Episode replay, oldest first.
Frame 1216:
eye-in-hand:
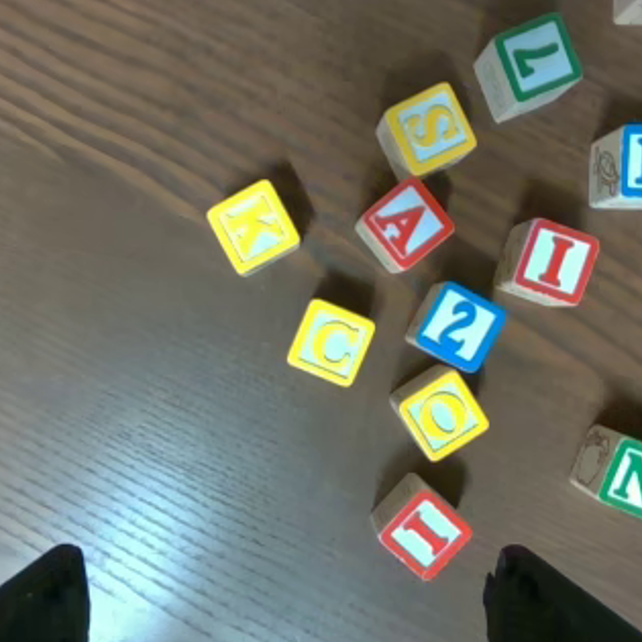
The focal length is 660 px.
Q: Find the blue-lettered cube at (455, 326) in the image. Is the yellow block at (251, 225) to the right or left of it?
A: left
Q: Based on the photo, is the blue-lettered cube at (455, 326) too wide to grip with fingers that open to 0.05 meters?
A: no
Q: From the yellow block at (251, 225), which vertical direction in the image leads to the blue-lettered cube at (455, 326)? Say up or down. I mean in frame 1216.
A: down
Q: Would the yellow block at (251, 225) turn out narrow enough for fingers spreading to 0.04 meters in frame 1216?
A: yes
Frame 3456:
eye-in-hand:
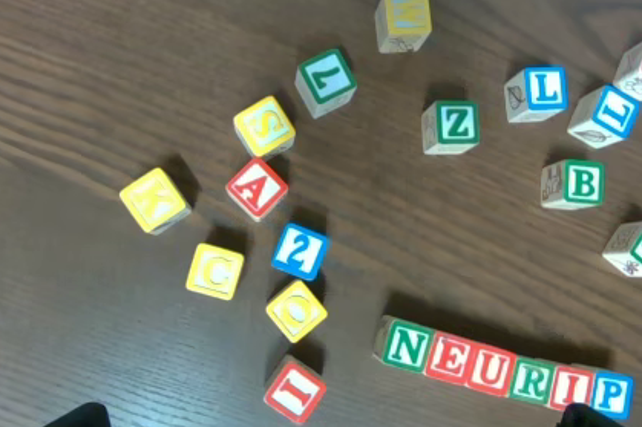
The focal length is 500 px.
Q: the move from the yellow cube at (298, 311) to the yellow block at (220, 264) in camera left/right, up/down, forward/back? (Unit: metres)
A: 0.048 meters left, 0.030 meters up, 0.007 meters back
